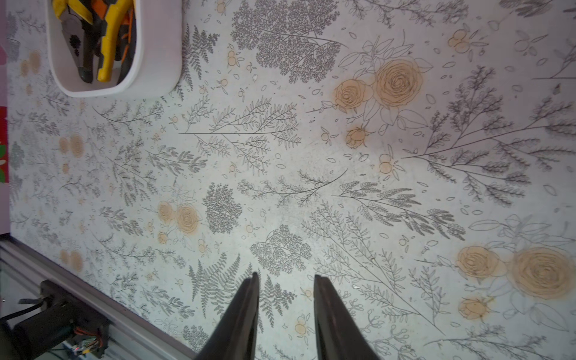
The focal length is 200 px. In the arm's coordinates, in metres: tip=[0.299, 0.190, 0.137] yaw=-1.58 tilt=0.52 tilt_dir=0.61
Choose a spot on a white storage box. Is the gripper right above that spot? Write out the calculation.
White storage box: at (151, 79)
Where the gripper would land: (323, 221)
Error right in the image ~ -0.198 m
Error up in the image ~ 0.149 m
Image right, in the arm's axes = (cos(yaw), sin(yaw)) = (cos(-1.58), sin(-1.58)) = (-0.009, -1.000)
Image up, in the arm's axes = (-sin(yaw), cos(yaw)) = (1.000, -0.009)
Move = error right * image right + error up * image up = -0.198 * (-0.009, -1.000) + 0.149 * (1.000, -0.009) = (0.151, 0.197) m
Target = tip + move = (0.299, 0.190) + (0.151, 0.197) = (0.450, 0.387) m
Distance to move = sqrt(0.151**2 + 0.197**2) = 0.248 m
Lined up (within 0.02 m)? 0.248 >= 0.02, so no
